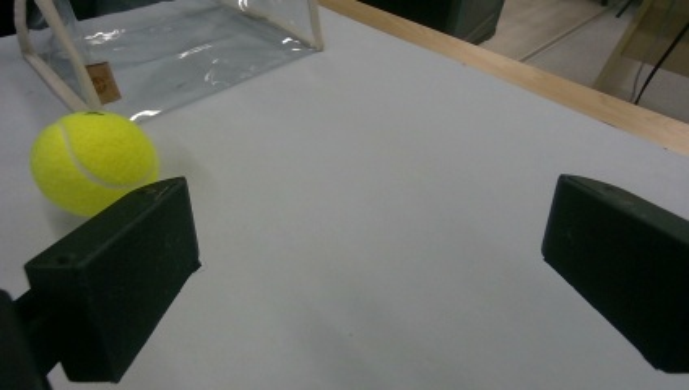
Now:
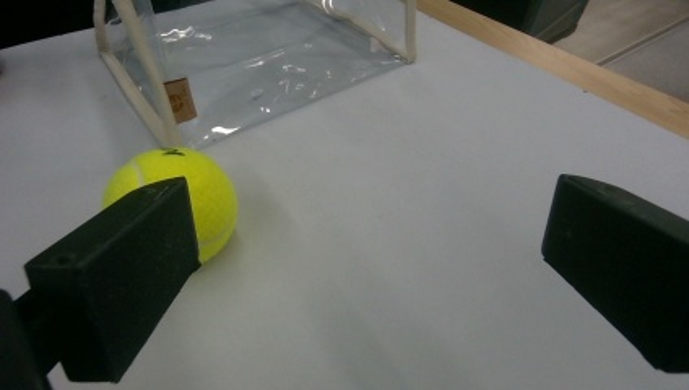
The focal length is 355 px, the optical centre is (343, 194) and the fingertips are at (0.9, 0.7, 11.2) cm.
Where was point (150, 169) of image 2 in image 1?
[73, 128]
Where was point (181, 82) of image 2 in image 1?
[102, 65]
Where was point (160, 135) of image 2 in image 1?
[84, 109]
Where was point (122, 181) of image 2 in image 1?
[48, 141]
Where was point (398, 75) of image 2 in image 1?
[310, 62]
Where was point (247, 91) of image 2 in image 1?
[171, 80]
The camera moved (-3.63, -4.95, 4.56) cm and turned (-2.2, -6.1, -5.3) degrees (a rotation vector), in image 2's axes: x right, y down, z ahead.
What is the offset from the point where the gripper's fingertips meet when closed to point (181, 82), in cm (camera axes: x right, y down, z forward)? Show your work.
In image 1: (102, 65)
Lens distortion: small
Corrected for the turn = (102, 65) rotated by (2.2, 6.1, 5.3) degrees = (163, 39)
Shift in y = 39 - 82 = -43 px
Pixels from centre = 39 - 194 = -155 px
Depth = (focal length * move down - pixels from centre * move ahead) / shift = (355 * (-4.95) - (-155) * 4.56) / (-43) = (-1757.25 - (-706.8)) / (-43) = -1050.45 / (-43) = 24.4 cm
Right of the camera: about -11.3 cm
Down from the camera: about -7.8 cm
From the fingertips = (right, down, depth) - fingertips = (-11.3, -7.8, 24.4) - (0.9, 0.7, 11.2) = (-12.2, -8.5, 13.2) cm
Is that point where the fingertips would close? no
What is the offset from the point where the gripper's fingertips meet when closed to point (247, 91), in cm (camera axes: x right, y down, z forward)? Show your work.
In image 1: (171, 80)
Lens distortion: small
Corrected for the turn = (171, 80) rotated by (2.2, 6.1, 5.3) degrees = (225, 57)
Shift in y = 57 - 91 = -34 px
Pixels from centre = 57 - 194 = -137 px
Depth = (focal length * move down - pixels from centre * move ahead) / shift = (355 * (-4.95) - (-137) * 4.56) / (-34) = (-1757.25 - (-624.72)) / (-34) = -1132.53 / (-34) = 33.3 cm
Right of the camera = (x - centre x) * depth / focal length = (247 - 343) * 33.3 / 355 = -9.0 cm
Down from the camera = (y - centre y) * depth / focal length = (91 - 194) * 33.3 / 355 = -9.7 cm
From the fingertips = (right, down, depth) - fingertips = (-9.0, -9.7, 33.3) - (0.9, 0.7, 11.2) = (-9.9, -10.4, 22.1) cm
Is that point where the fingertips would close? no
